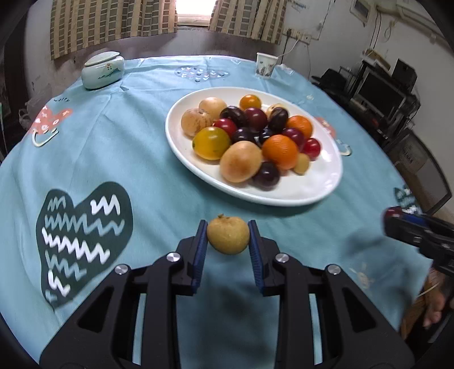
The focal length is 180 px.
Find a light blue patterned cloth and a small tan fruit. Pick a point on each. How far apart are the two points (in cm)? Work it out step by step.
Light blue patterned cloth: pixel (109, 148), depth ≈ 20.0 cm
Small tan fruit: pixel (227, 233), depth ≈ 10.4 cm
Difference across the image ≈ 18.1 cm
Depth difference = 20.0 - 10.4 = 9.6 cm
Straight-line distance = √(difference across the image² + depth difference²) = √(18.1² + 9.6²) = 20.5 cm
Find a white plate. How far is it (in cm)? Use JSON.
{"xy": [295, 190], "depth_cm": 19.9}
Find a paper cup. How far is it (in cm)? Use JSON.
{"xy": [267, 62], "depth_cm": 45.2}
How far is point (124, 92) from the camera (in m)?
0.307
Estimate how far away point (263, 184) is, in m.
0.181
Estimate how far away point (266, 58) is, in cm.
44.2
